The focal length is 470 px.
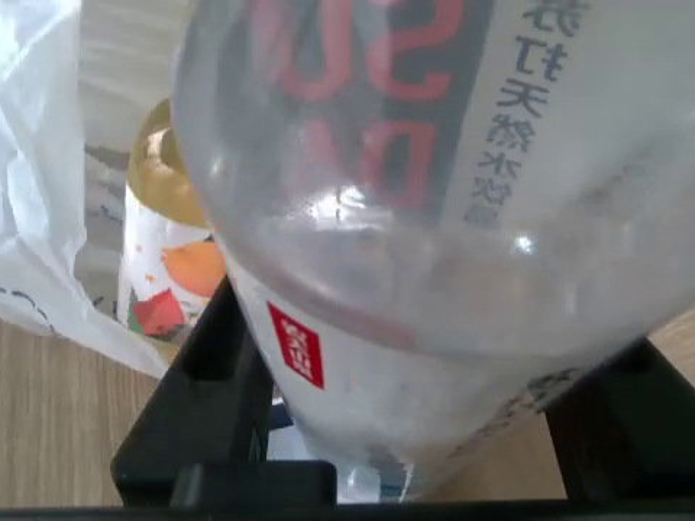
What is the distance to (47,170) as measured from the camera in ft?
0.670

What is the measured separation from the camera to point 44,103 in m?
0.201

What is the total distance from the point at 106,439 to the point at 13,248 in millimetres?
108

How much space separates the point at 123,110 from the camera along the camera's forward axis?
33.3 cm

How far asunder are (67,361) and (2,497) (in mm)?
69

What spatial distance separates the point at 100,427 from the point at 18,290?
0.082 metres

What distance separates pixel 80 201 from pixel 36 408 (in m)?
0.114

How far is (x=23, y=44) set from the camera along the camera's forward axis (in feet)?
0.659

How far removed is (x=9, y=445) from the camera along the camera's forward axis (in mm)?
230

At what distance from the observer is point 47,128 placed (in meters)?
0.202

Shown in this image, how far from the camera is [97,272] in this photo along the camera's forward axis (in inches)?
9.51

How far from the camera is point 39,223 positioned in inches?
8.20

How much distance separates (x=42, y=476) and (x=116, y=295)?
92mm

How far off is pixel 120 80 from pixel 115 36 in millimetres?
28

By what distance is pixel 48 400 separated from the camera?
9.75 inches

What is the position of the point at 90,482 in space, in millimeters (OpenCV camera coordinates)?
(-127, 110, 235)

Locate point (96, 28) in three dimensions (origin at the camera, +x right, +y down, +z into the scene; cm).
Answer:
(-15.8, -14.7, 29.9)

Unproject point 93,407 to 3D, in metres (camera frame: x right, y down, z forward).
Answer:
(-0.136, 0.079, 0.255)
